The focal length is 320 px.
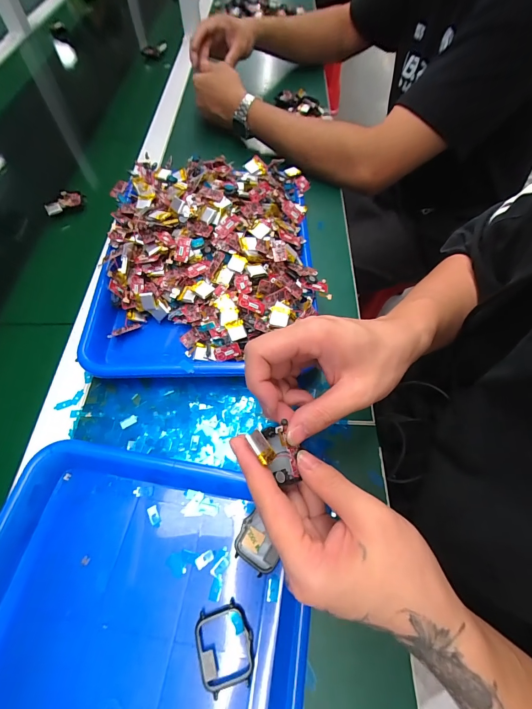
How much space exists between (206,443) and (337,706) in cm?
21.3

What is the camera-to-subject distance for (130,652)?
23.4 cm

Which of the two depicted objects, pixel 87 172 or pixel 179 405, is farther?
pixel 87 172

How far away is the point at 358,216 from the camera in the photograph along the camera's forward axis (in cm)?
77.0

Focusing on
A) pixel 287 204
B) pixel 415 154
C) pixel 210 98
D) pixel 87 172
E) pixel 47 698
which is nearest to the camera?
pixel 47 698

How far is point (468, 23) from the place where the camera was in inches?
16.19

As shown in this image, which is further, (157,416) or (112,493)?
(157,416)

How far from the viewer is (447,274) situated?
33.4 cm

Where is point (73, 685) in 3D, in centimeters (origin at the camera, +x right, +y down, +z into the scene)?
(-13.6, 23.4, 22.7)

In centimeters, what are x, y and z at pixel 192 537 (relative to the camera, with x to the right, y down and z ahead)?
(-6.3, 15.6, 27.2)

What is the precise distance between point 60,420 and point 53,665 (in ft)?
0.627

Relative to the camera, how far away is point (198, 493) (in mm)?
290

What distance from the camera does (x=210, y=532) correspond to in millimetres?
275

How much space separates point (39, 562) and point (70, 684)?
8.5cm

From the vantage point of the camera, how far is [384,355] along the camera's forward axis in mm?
218

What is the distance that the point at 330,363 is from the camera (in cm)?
21.5

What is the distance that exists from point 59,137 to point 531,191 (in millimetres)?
1334

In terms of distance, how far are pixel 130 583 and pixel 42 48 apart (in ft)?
4.113

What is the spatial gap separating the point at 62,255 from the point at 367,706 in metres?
0.647

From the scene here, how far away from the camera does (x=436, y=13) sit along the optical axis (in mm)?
517

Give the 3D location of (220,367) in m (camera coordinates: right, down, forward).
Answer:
(-0.046, 0.014, 0.321)

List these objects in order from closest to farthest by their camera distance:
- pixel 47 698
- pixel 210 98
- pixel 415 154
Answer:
pixel 47 698
pixel 415 154
pixel 210 98

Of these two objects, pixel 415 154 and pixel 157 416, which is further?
pixel 415 154
